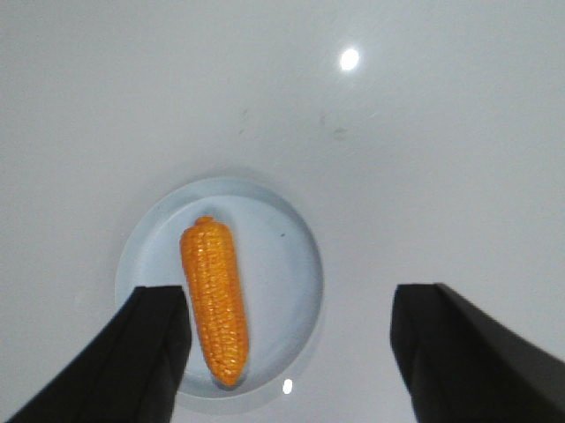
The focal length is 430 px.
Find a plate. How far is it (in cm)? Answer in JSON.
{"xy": [279, 264], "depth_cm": 38.0}
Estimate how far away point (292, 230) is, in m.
0.383
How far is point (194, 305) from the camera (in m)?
0.354
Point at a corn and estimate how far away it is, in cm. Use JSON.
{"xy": [207, 242], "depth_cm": 35.0}
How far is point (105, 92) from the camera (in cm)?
42.9
